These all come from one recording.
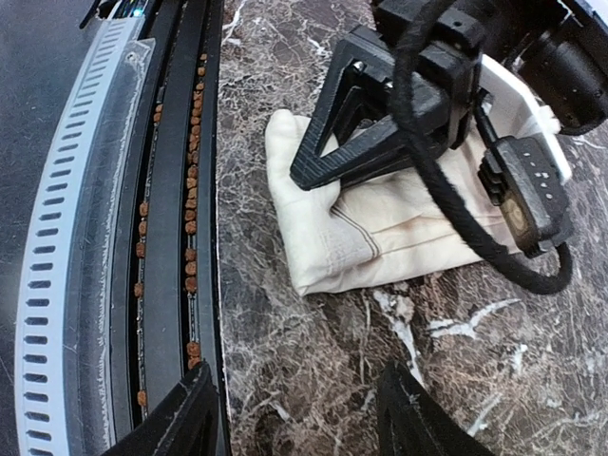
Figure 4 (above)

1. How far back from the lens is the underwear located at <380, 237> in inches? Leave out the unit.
6.5
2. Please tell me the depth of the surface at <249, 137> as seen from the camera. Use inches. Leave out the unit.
7.9
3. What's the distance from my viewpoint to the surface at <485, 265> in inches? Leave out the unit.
7.0
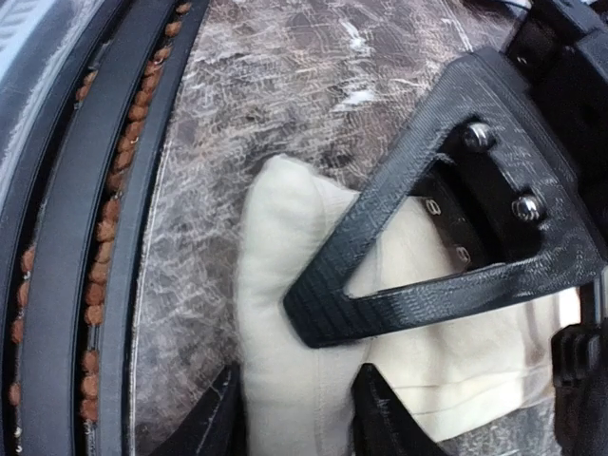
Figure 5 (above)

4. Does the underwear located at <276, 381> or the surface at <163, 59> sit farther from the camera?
surface at <163, 59>
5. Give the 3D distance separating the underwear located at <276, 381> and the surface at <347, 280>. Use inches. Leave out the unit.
1.2
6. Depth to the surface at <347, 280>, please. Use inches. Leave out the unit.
2.9
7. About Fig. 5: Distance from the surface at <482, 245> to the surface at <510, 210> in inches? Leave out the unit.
1.1
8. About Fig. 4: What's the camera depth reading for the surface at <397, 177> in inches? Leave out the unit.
7.0
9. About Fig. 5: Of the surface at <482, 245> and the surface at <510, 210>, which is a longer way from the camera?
surface at <482, 245>
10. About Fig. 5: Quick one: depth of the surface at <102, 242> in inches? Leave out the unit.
4.0
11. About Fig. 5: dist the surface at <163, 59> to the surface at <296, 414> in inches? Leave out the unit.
5.8
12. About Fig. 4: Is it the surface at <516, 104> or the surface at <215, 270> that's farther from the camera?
surface at <215, 270>
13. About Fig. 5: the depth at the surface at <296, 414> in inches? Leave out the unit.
2.9
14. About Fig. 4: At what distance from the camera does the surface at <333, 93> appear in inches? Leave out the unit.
5.8
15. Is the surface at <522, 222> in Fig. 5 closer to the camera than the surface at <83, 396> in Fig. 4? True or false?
True.
